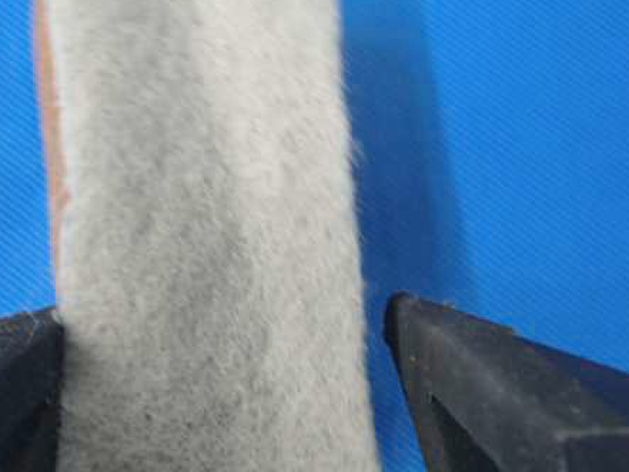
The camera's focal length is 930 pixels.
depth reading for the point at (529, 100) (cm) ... 20.8
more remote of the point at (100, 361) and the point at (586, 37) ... point at (586, 37)
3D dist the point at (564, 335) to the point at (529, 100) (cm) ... 5.2
